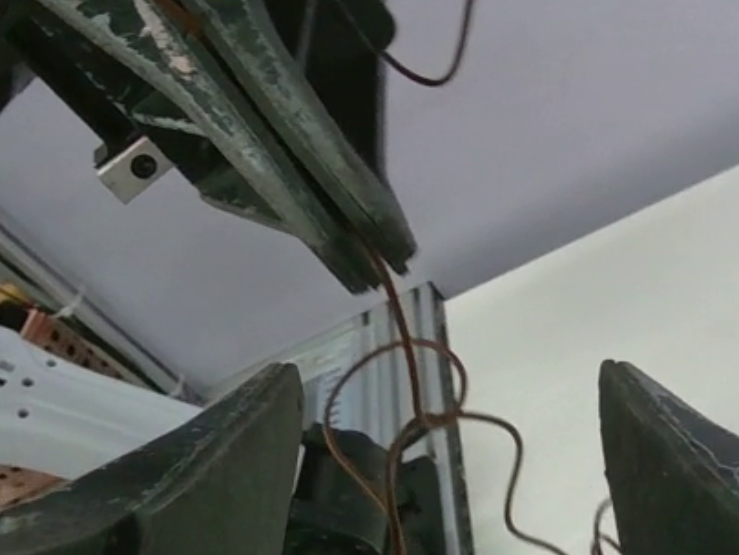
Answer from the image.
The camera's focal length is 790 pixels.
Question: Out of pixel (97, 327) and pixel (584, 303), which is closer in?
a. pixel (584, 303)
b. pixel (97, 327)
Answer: a

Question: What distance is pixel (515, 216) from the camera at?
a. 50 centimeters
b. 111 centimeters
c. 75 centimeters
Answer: c

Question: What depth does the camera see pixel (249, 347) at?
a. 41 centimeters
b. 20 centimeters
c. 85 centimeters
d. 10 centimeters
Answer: c

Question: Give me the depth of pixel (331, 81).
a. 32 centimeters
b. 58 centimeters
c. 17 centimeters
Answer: c

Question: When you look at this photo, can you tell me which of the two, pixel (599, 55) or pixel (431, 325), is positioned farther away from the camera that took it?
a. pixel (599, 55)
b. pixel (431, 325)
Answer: b

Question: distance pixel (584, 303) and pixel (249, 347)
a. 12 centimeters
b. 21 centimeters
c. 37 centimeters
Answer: c

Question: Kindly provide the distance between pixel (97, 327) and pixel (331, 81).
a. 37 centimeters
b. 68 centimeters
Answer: b

